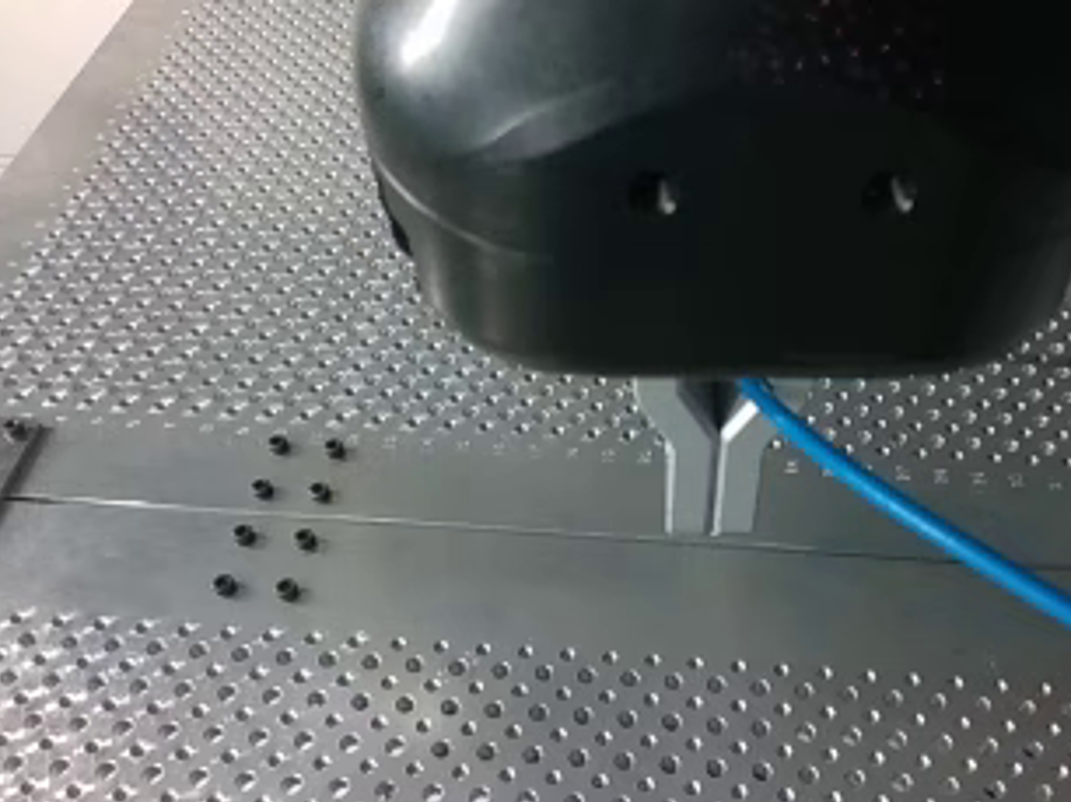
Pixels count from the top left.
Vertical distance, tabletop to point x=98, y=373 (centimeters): 0
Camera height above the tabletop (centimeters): 44
